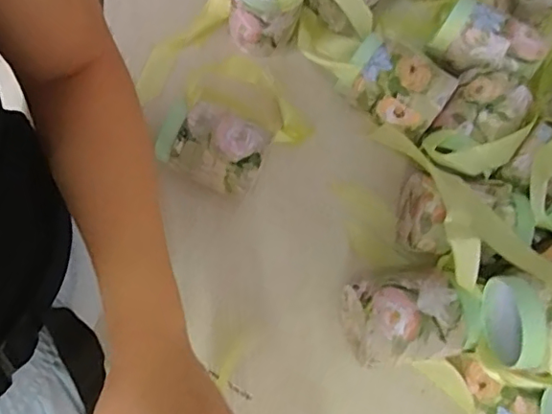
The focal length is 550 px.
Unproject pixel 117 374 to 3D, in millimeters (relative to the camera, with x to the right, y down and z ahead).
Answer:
(-96, 99, 327)

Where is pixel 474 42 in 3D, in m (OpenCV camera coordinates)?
(0.194, -0.165, 0.564)

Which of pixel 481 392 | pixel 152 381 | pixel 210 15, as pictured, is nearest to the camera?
pixel 152 381

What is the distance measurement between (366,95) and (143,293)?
318 millimetres

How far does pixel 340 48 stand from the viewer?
0.59 meters

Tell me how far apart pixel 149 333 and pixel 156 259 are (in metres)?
0.04

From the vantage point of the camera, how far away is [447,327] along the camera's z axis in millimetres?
475

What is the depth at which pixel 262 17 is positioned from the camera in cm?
52.7

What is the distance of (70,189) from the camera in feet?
1.10

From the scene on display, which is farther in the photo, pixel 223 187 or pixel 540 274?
pixel 223 187

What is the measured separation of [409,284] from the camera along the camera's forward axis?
0.49m

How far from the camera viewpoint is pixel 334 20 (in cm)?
58.7

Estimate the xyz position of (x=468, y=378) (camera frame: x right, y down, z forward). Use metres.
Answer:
(0.157, 0.141, 0.496)

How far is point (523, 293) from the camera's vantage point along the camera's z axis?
43.1cm

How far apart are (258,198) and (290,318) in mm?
116

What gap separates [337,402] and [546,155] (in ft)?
0.92

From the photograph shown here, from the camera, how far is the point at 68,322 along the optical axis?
386mm

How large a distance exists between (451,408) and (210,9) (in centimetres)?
46.1

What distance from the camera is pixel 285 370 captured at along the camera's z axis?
0.51m

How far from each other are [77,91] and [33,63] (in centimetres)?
3.9

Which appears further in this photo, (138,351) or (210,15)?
(210,15)

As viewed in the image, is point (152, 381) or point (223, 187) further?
point (223, 187)

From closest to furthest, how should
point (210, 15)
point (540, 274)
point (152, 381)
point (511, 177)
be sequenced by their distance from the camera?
point (152, 381)
point (540, 274)
point (511, 177)
point (210, 15)
